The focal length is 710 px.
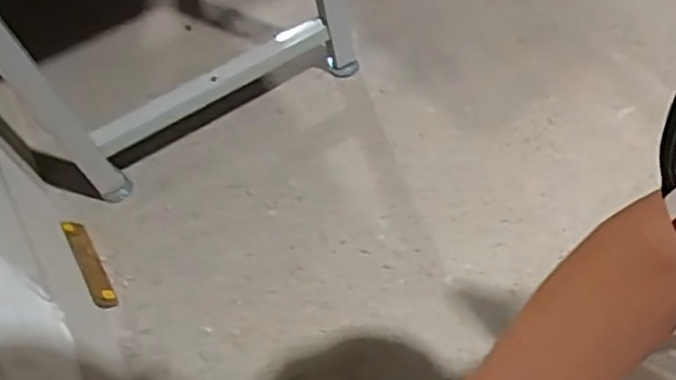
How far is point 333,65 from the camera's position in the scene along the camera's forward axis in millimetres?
1270

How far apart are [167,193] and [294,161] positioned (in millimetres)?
215

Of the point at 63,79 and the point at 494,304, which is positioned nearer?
the point at 494,304

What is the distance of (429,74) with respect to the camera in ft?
4.10

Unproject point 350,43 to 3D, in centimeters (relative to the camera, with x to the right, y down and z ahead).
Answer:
(2.4, -26.3, 127.7)

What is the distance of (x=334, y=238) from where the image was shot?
1.07 meters

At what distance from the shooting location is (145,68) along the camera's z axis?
1336 mm

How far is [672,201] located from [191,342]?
79.2cm

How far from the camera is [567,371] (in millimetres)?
380

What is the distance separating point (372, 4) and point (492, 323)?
645 millimetres

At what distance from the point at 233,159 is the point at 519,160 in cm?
46.3

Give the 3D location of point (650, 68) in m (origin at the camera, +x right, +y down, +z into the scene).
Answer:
(0.528, -0.206, 1.164)

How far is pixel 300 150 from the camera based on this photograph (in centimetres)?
118.3

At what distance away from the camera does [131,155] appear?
1.18 m

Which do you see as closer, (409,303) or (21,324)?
(21,324)

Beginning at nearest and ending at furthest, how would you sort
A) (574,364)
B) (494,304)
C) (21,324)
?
(574,364)
(21,324)
(494,304)

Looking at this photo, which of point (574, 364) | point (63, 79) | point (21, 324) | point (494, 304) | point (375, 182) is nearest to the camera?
point (574, 364)

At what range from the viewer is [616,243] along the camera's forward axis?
38.5 cm

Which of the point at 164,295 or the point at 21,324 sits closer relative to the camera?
the point at 21,324

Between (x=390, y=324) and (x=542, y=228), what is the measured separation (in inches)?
10.38

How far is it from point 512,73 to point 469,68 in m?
0.08

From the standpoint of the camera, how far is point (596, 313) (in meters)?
0.37

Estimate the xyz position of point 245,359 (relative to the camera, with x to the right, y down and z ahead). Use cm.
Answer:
(-12.5, 23.1, 98.6)
